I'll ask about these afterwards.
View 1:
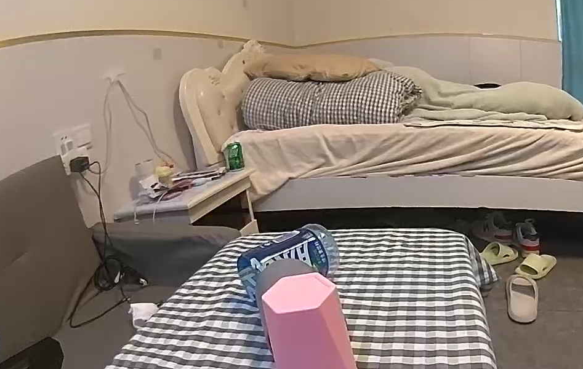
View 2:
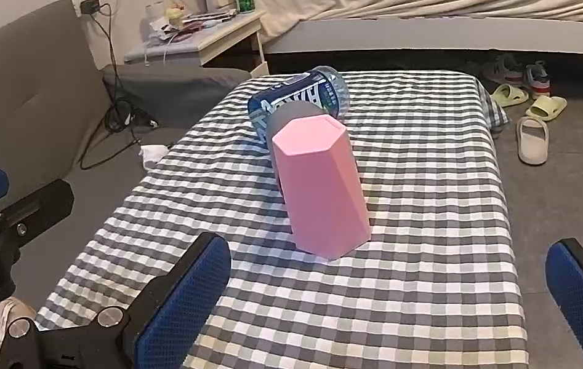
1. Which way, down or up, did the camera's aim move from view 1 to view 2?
Down
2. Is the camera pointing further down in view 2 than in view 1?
Yes
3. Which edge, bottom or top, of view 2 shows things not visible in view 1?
Bottom
